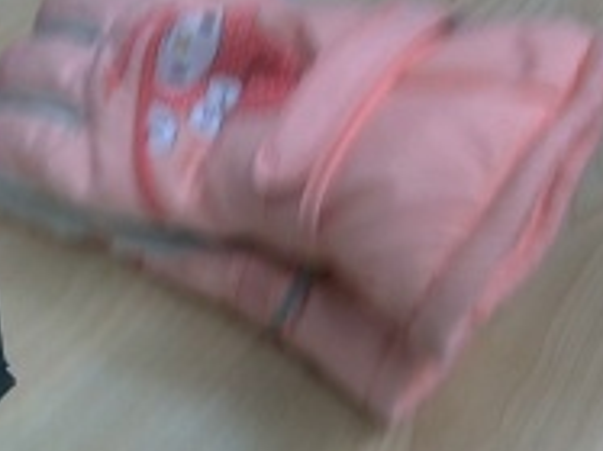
Prompt: Depth reading at the spot at [407, 46]?
a) 3.9 centimeters
b) 18.0 centimeters
c) 8.4 centimeters
d) 38.9 centimeters
Response: b

Prompt: Say the depth of the spot at [594, 256].
a) 26.3 centimeters
b) 12.3 centimeters
Response: a

Prompt: Please verify whether the lens is less than 10 centimeters from the spot at [149, 446].
a) Yes
b) No
Response: b

Prompt: Can you tell how much farther the camera is from the spot at [120, 426] than from the spot at [443, 317]?
a) 4.2 centimeters
b) 8.6 centimeters
Response: a

Prompt: Distance of the spot at [207, 43] from the lens?
a) 10.1 centimeters
b) 5.0 centimeters
c) 2.5 centimeters
d) 20.2 centimeters
Response: d

Prompt: camera to the spot at [17, 339] distance pls
a) 5.0 centimeters
b) 10.6 centimeters
c) 22.3 centimeters
Response: c

